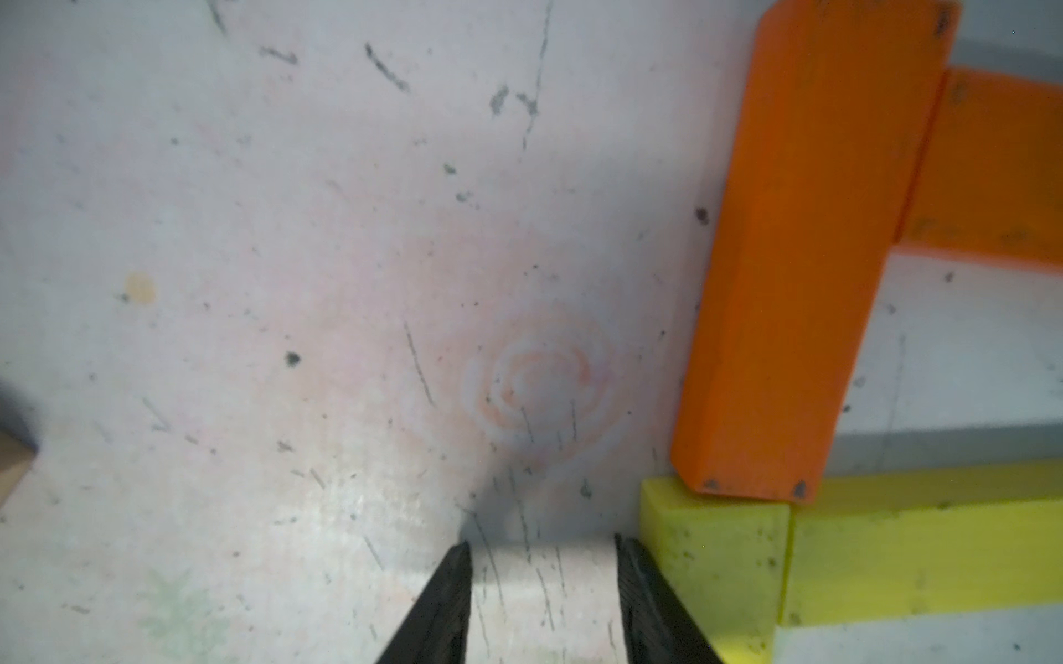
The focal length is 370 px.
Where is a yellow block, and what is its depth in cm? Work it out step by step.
Position in the image: (714, 540)
Opposite edges: (658, 565), (781, 580)
Apparent span = √((781 − 658)² + (580 − 565)²) = 124 px
Actual span ≈ 2.9 cm
Distance from the camera = focal length × actual span ÷ apparent span = 370 × 2.9 ÷ 124 = 8.7 cm
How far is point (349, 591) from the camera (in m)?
0.099
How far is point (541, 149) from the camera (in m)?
0.078
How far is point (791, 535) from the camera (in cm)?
8.5
